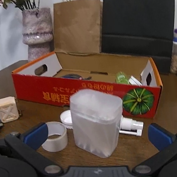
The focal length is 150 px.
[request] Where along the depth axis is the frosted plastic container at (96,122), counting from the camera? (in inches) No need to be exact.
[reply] 7
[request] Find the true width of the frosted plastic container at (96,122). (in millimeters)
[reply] 64
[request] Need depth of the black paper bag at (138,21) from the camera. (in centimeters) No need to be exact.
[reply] 48
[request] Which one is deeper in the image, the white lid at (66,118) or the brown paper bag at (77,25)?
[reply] brown paper bag
